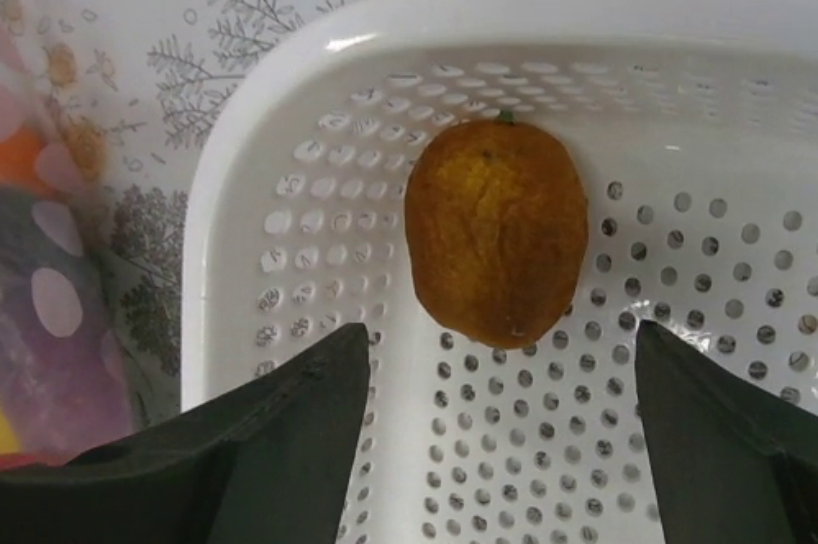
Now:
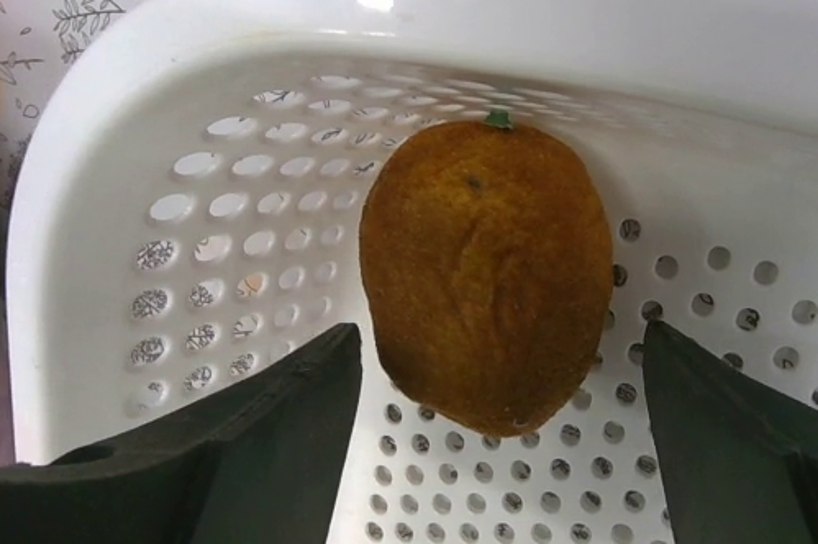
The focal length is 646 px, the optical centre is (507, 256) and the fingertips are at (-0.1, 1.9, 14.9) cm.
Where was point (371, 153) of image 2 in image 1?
[416, 150]
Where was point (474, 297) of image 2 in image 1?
[486, 234]
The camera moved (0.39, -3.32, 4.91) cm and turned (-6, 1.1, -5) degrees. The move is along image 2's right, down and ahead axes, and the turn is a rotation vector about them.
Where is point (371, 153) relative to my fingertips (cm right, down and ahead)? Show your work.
Match in image 1: (416, 150)
Lens distortion: small
With the camera's turn undone = (416, 150) rotated by (6, -1.1, 5) degrees = (414, 70)
Shift in y = 70 - 153 = -83 px
Pixels from centre = 70 - 256 = -186 px
Depth = (focal length * move down - pixels from centre * move ahead) / shift = (646 * (-3.32) - (-186) * 4.91) / (-83) = (-2144.72 - (-913.26)) / (-83) = -1231.46 / (-83) = 14.8 cm
Right of the camera = (x - centre x) * depth / focal length = (371 - 507) * 14.8 / 646 = -3.1 cm
Down from the camera = (y - centre y) * depth / focal length = (153 - 256) * 14.8 / 646 = -2.4 cm
Offset = (right, down, depth) - fingertips = (-3.1, -2.4, 14.8) - (-0.1, 1.9, 14.9) = (-3.0, -4.3, -0.1) cm
Would the fingertips close on that exact spot? no
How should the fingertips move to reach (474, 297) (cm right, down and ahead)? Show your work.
Match in image 1: (486, 234)
Lens distortion: small
With the camera's turn undone = (486, 234) rotated by (6, -1.1, 5) degrees = (478, 164)
Shift in y = 164 - 297 = -133 px
Pixels from centre = 164 - 256 = -92 px
Depth = (focal length * move down - pixels from centre * move ahead) / shift = (646 * (-3.32) - (-92) * 4.91) / (-133) = (-2144.72 - (-451.72)) / (-133) = -1693 / (-133) = 12.7 cm
Right of the camera = (x - centre x) * depth / focal length = (474 - 507) * 12.7 / 646 = -0.6 cm
Down from the camera = (y - centre y) * depth / focal length = (297 - 256) * 12.7 / 646 = 0.8 cm
Offset = (right, down, depth) - fingertips = (-0.6, 0.8, 12.7) - (-0.1, 1.9, 14.9) = (-0.5, -1.1, -2.2) cm
Would the fingertips close on that exact spot? no
